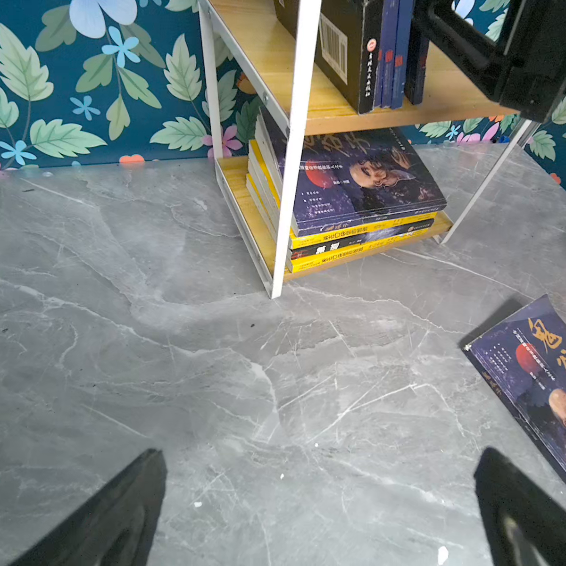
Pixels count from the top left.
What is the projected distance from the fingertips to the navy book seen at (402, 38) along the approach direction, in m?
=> Roughly 0.187 metres ahead of the tips.
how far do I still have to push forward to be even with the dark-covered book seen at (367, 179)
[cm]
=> Approx. 33.1 centimetres.
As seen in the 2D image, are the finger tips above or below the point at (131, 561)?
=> In the 2D image, the finger tips are above the point at (131, 561).
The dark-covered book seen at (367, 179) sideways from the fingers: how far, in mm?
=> About 59 millimetres right, I think.
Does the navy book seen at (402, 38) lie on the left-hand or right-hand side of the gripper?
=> It's right for the navy book seen at (402, 38).
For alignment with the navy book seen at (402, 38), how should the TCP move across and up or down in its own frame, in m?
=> Move the gripper 0.055 metres right and 0.130 metres up.
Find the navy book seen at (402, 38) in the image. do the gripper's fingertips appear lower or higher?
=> In the image, the gripper's fingertips appear lower than the navy book seen at (402, 38).
